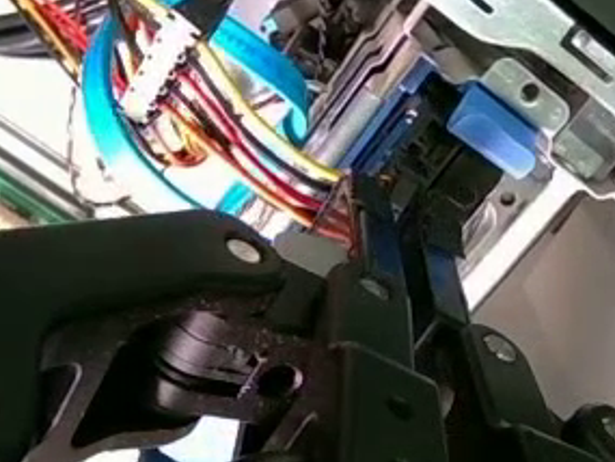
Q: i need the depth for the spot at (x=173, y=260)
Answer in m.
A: 0.10
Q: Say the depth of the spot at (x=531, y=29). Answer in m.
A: 0.14
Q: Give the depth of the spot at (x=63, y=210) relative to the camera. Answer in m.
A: 0.32
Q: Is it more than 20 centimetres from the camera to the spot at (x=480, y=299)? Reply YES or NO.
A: YES
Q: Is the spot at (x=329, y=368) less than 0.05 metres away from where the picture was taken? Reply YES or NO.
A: NO
